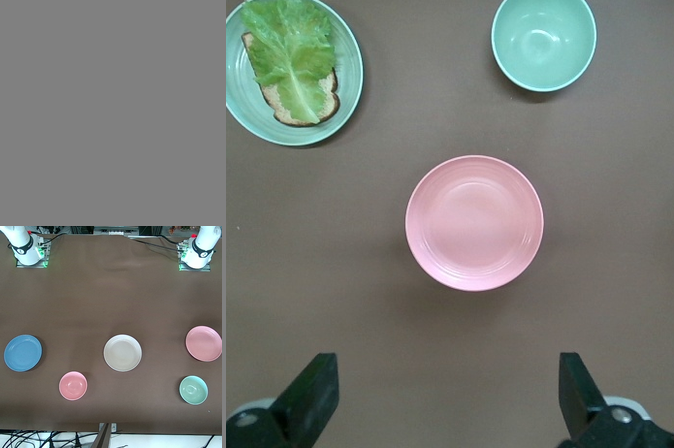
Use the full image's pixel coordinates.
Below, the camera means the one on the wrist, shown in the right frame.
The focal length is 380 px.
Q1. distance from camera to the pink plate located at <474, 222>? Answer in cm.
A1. I'd say 56.3 cm.

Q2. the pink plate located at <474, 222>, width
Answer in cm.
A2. Around 19.9 cm, I'd say.

